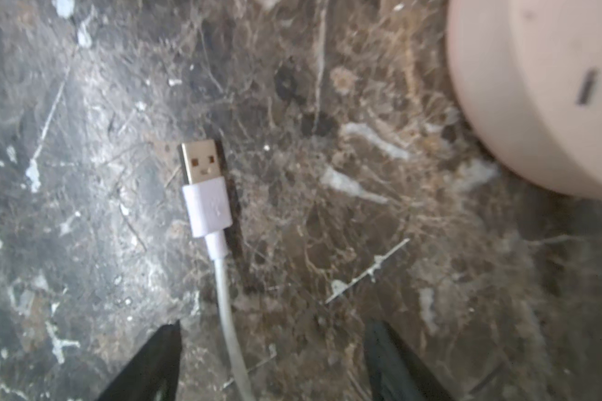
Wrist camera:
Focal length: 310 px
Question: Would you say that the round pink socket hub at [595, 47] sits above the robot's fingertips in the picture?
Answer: Yes.

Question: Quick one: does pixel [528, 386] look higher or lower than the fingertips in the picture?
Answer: Lower.

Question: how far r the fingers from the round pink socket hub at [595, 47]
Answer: 4.3 inches.

